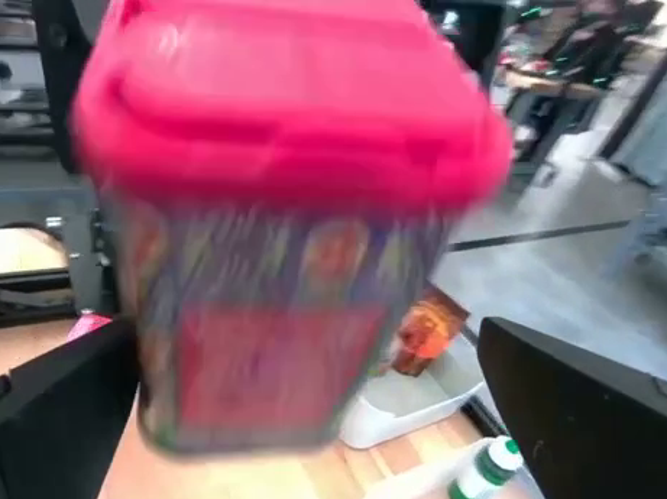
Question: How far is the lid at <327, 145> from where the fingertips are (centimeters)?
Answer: 6.2

